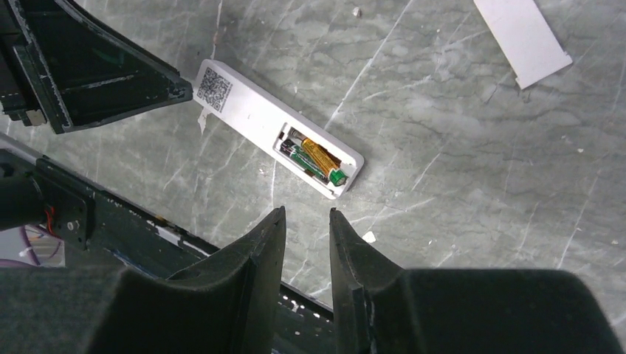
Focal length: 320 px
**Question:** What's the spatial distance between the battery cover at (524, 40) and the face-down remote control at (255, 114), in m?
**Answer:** Best guess: 0.177 m.

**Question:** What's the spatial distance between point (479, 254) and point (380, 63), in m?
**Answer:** Best guess: 0.144 m.

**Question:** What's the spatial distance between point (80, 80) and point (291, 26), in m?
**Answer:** Best guess: 0.142 m.

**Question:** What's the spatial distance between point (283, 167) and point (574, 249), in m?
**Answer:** Best guess: 0.202 m.

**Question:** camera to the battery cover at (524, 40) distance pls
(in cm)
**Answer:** The depth is 17.9 cm.

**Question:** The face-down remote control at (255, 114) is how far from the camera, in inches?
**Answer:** The face-down remote control at (255, 114) sits about 9.4 in away.

